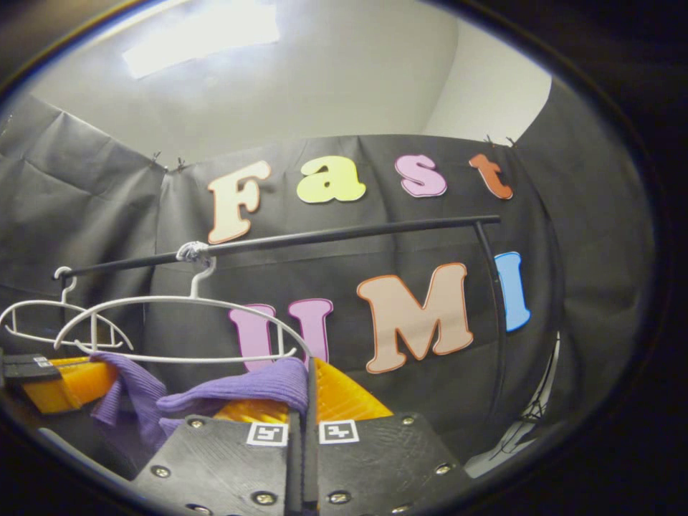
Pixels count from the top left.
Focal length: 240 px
the depth at the surface at x=273, y=223?
A. 153.2 cm
B. 70.0 cm
C. 103.6 cm
=> B.
the depth at the surface at x=354, y=171?
A. 166.0 cm
B. 80.2 cm
=> B.
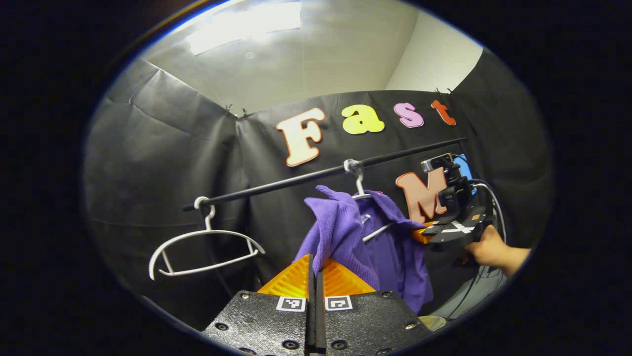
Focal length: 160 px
the depth at the surface at x=189, y=230?
A. 47.9 cm
B. 21.7 cm
C. 14.6 cm
D. 32.3 cm
=> D.
the depth at the surface at x=232, y=223?
A. 103.8 cm
B. 53.7 cm
=> B.
